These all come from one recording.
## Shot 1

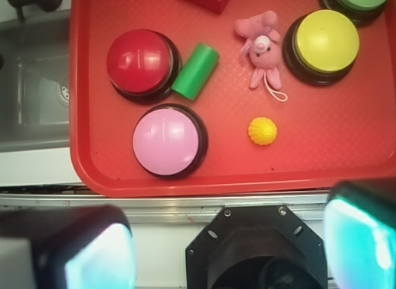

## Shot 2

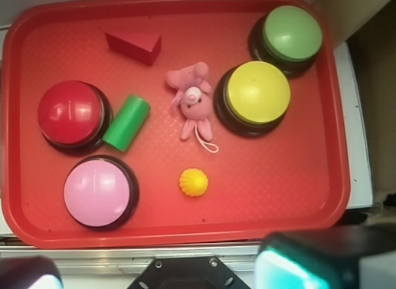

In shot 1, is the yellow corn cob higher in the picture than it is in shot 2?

yes

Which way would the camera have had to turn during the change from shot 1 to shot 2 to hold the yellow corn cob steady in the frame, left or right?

left

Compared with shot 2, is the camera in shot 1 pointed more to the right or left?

left

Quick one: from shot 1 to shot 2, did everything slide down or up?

down

